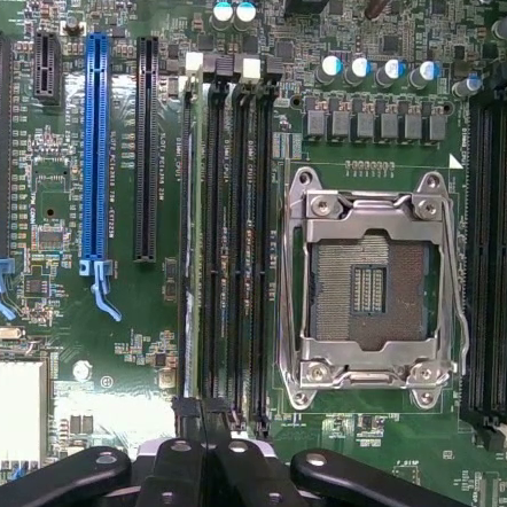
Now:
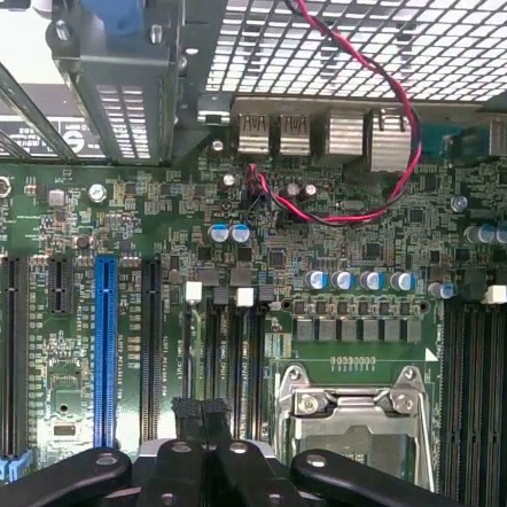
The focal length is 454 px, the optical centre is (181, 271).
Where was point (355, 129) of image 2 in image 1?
out of view
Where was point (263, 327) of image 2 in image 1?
[270, 120]
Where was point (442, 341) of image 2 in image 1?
[467, 147]
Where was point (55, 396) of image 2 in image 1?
[40, 198]
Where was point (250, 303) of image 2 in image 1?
[257, 76]
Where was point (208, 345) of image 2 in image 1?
[210, 144]
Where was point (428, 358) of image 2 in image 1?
[452, 165]
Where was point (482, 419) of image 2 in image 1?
out of view
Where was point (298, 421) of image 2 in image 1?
[310, 222]
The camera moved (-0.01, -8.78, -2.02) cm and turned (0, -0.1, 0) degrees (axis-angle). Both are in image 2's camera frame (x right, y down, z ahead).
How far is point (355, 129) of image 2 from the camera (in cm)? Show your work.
Match in image 1: out of view, so can't triangulate
Depth: about 18.3 cm
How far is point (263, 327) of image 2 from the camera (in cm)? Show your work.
Match in image 1: (270, 120)
Lens distortion: small
With the camera's turn undone = (270, 120) rotated by (0, 0.1, 0) degrees = (271, 120)
Parallax in y = 120 - 327 = -207 px
Pixels from centre = 120 - 271 = -151 px
Depth = (focal length * move down - pixels from centre * move ahead) / parallax = (454 * (-8.78) - (-151) * (-2.02)) / (-207) = (-3986.12 - 305.02) / (-207) = -4291.14 / (-207) = 20.7 cm
